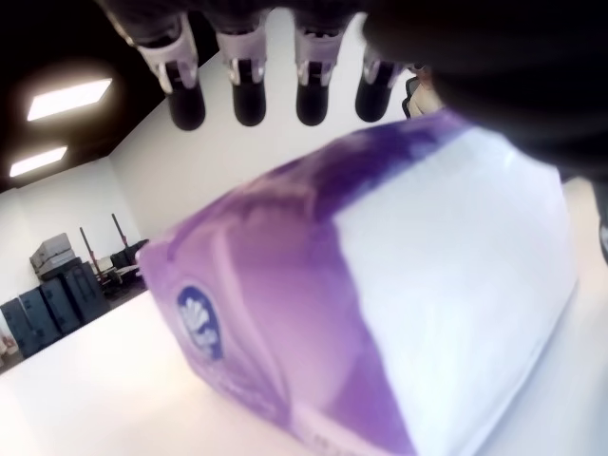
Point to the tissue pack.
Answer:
(380,314)

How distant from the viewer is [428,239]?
6.0cm

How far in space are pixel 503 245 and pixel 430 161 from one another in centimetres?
2.9

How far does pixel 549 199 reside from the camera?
0.310ft

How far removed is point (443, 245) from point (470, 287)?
0.01m

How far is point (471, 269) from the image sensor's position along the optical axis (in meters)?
0.07

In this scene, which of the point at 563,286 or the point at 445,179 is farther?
the point at 563,286

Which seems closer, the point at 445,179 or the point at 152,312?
the point at 445,179

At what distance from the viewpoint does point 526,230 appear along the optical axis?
0.08 metres

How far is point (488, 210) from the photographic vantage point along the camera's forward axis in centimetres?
7.2

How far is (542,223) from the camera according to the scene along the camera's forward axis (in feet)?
0.29

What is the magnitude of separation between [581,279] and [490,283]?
75 millimetres

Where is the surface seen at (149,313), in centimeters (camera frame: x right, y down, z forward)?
(-15.2, 8.3, 36.9)

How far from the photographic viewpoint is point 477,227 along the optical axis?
2.71 inches

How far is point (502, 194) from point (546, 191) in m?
0.03

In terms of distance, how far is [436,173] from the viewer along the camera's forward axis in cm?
6.3

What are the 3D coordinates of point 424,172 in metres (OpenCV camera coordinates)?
(0.019, -0.009, 0.061)

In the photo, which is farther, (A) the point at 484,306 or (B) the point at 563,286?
(B) the point at 563,286
